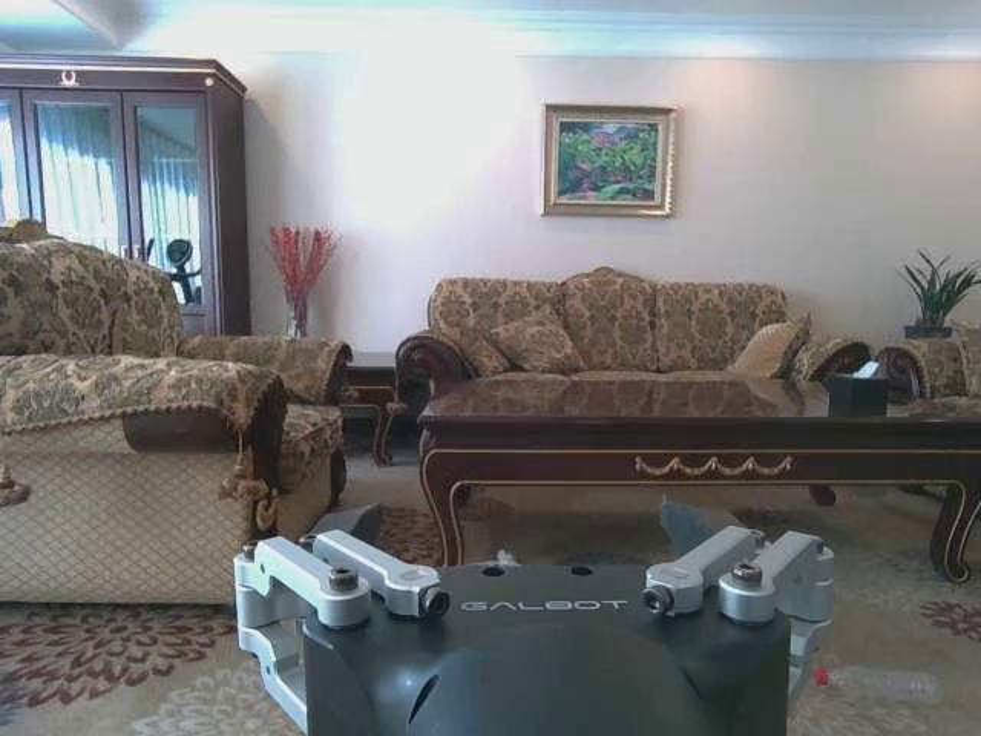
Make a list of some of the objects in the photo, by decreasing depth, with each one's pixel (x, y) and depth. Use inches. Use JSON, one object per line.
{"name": "framed painting", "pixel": [600, 160], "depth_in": 142.2}
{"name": "green potted plant", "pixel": [938, 287], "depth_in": 139.2}
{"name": "patterned cushion", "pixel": [607, 313], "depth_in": 135.0}
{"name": "floral upholstered sofa", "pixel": [603, 324], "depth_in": 134.8}
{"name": "patterned cushion", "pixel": [468, 304], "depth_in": 133.9}
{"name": "patterned cushion", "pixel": [698, 325], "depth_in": 133.5}
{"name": "patterned cushion", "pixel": [538, 342], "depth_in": 125.7}
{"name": "dark wooden cabinet", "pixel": [126, 157], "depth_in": 124.7}
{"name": "patterned cushion", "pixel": [773, 348], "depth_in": 119.8}
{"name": "patterned cushion", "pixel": [485, 359], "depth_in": 116.7}
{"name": "wooden side table", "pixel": [373, 379], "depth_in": 114.5}
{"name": "floral upholstered sofa", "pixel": [938, 376], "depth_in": 98.3}
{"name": "patterned cushion", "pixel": [307, 367], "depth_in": 88.1}
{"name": "black tissue box", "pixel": [849, 396], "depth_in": 74.3}
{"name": "patterned cushion", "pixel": [311, 434], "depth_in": 72.0}
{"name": "patterned cushion", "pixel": [57, 295], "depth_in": 64.0}
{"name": "floral upholstered sofa", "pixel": [138, 457], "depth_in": 56.4}
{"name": "floral rug", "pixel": [75, 670], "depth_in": 51.9}
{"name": "clear plastic bottle", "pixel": [857, 680], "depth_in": 51.3}

